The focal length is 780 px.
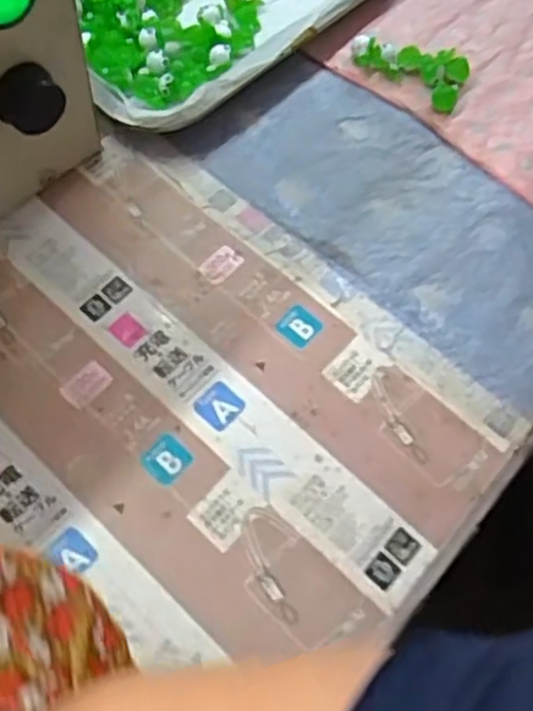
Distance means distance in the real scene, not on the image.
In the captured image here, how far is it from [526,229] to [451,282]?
0.197 feet

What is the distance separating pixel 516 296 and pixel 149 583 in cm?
23.8

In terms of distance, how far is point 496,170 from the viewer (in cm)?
46.2

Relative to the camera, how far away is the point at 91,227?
43.1 centimetres

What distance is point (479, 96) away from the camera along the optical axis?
0.480 metres

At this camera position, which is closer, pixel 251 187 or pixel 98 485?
pixel 98 485

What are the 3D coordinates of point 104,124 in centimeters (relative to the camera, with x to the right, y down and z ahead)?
(-9.7, -13.8, 45.4)

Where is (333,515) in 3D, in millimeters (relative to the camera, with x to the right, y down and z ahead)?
(31, 73, 376)

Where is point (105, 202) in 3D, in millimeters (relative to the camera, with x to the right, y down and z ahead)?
(-92, -87, 439)

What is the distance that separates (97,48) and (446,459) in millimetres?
316

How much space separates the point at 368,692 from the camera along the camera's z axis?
15.1 cm

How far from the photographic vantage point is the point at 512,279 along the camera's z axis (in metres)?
0.430

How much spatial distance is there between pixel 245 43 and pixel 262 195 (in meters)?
0.108

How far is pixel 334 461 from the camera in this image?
15.16 inches

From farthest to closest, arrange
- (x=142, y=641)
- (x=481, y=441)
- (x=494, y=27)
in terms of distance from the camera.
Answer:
(x=494, y=27), (x=481, y=441), (x=142, y=641)

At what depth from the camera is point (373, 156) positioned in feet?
1.499

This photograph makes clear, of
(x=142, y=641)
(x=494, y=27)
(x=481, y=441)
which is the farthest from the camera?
(x=494, y=27)

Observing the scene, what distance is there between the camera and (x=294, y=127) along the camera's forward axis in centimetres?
46.2

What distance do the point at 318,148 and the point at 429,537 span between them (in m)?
0.227

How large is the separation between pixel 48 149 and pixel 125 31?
0.347 ft

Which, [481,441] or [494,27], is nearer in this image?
[481,441]

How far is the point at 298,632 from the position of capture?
0.356 meters
